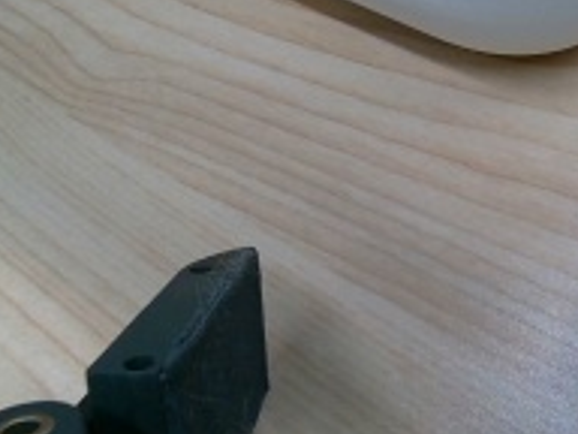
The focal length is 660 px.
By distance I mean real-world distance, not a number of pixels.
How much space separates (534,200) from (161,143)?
7.4 centimetres

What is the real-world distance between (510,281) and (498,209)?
15 mm

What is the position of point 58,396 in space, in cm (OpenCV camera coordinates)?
(-3.6, 2.9, 11.1)

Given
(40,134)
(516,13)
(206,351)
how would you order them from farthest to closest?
1. (40,134)
2. (516,13)
3. (206,351)

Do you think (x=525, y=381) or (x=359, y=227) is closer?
(x=525, y=381)

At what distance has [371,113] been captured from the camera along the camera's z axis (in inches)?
5.28

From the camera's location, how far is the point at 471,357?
0.10m

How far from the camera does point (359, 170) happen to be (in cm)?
12.7

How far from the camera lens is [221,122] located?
5.44 inches

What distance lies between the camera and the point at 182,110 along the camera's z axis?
0.14 m

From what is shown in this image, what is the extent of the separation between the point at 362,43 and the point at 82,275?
0.07 meters

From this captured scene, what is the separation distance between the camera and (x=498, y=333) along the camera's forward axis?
0.10 metres

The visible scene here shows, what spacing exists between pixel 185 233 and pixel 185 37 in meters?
0.05

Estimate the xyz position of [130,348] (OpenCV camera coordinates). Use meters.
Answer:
(-0.015, 0.012, 0.065)

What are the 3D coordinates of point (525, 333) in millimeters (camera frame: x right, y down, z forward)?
(39, 19, 103)

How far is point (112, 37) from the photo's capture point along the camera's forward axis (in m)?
0.16

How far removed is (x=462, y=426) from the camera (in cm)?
9.6

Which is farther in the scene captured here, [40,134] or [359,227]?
[40,134]

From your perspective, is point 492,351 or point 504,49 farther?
point 504,49

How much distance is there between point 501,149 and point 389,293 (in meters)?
0.04

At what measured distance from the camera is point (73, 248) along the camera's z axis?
126mm

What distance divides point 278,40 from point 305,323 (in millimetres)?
68

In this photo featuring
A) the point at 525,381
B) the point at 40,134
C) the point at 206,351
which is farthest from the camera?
the point at 40,134
